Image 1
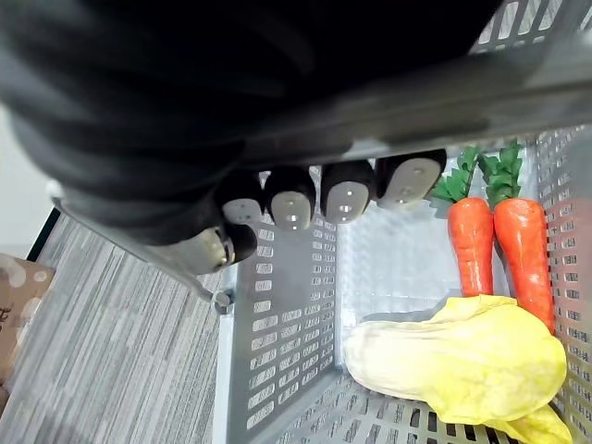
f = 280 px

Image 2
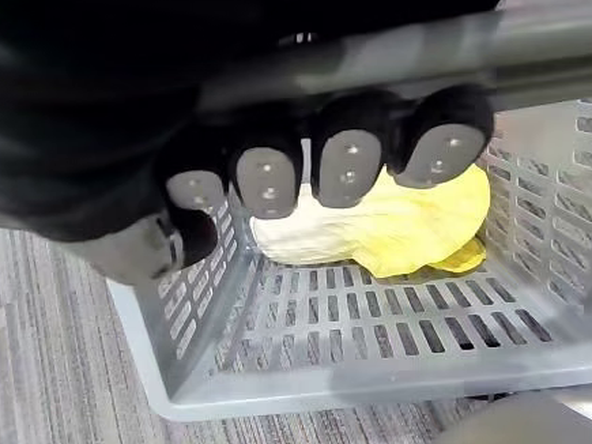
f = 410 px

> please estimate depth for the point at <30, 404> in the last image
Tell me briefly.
Somewhere near 69.3 cm.
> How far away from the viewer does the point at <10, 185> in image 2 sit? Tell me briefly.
Close to 6.3 cm.
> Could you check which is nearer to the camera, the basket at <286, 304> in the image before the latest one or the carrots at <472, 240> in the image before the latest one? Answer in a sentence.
That's the basket.
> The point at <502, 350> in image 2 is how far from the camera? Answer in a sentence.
The camera is 28.2 cm from the point at <502, 350> in image 2.
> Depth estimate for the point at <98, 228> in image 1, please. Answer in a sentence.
The camera is 7.2 cm from the point at <98, 228> in image 1.
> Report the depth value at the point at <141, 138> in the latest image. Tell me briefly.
Looks like 6.6 cm.
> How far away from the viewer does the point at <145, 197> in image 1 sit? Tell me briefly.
Depth: 6.4 cm.
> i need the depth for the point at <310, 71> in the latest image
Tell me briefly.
Around 7.7 cm.
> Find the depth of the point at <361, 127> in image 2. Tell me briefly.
8.1 cm from the camera.
